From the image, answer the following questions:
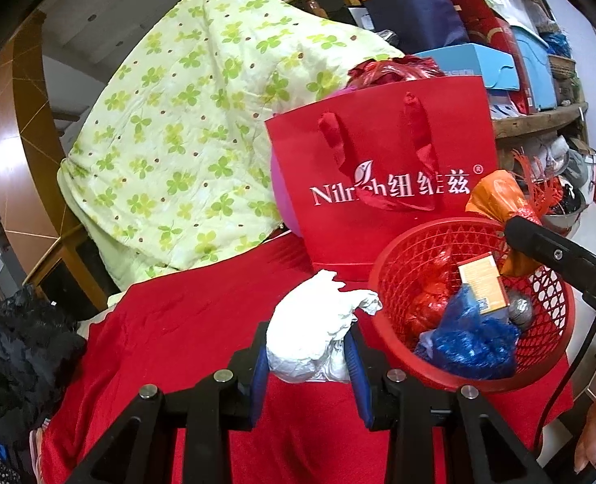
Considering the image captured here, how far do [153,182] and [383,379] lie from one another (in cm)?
112.2

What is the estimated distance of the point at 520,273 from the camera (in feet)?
0.33

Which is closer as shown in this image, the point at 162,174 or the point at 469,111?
the point at 469,111

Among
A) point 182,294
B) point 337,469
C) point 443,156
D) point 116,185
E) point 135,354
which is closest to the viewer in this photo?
point 337,469

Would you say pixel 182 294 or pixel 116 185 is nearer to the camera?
pixel 182 294

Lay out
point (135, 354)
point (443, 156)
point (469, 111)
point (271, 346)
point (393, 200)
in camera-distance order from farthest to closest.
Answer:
point (135, 354) > point (393, 200) > point (443, 156) > point (469, 111) > point (271, 346)

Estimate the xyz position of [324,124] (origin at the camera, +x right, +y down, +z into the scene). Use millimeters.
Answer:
(36, -169, 330)

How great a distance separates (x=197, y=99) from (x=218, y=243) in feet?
2.08

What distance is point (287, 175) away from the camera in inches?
17.05

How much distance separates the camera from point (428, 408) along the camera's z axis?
55 millimetres

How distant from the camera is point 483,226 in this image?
27.1 cm

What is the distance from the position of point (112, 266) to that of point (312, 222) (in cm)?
106.5

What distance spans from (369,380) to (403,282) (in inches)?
10.22

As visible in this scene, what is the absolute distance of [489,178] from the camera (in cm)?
12.0

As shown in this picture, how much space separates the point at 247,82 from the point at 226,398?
2.831 ft

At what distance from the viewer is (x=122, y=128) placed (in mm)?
837

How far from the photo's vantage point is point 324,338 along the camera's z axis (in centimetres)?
9.5

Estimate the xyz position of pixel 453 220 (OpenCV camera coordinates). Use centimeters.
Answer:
(21.0, -3.4, 29.3)

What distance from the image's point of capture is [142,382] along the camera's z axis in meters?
0.44

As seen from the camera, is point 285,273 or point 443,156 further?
point 285,273

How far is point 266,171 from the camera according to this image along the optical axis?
93.3 centimetres

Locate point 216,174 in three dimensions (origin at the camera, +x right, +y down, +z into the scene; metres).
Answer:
(-0.343, -0.291, 0.994)

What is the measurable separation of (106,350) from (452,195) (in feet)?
3.08
